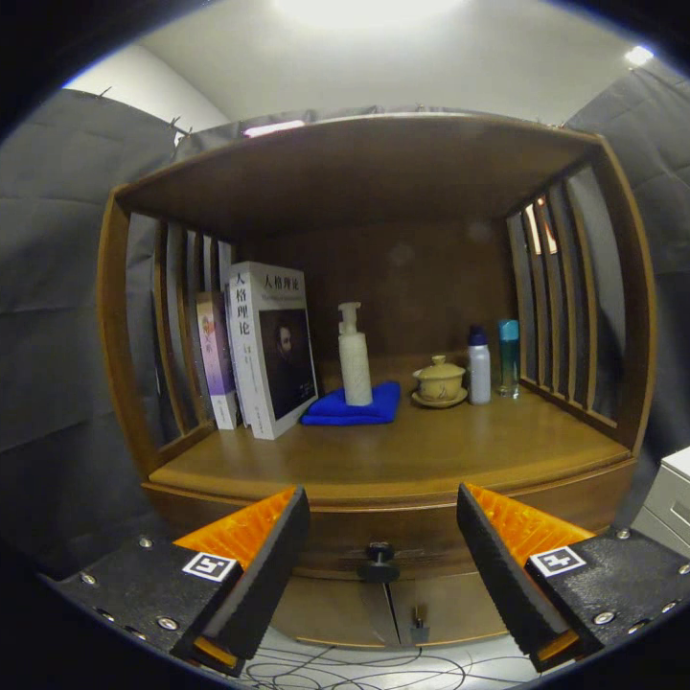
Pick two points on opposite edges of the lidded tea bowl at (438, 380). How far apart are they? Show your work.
Real span ≈ 7.2 cm
Edge pixels: (416, 381), (463, 381)
Apparent span = 463 − 416 = 47 px
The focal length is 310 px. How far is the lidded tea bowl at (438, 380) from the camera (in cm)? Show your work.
Distance from the camera = focal length × real span / apparent span = 310 × 7.2 / 47 = 47.5 cm
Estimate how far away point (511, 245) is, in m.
0.520
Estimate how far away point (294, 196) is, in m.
0.365
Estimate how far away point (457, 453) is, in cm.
31.4
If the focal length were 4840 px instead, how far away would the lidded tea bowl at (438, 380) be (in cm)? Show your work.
Distance from the camera = focal length × real span / apparent span = 4840 × 7.2 / 47 = 741.4 cm
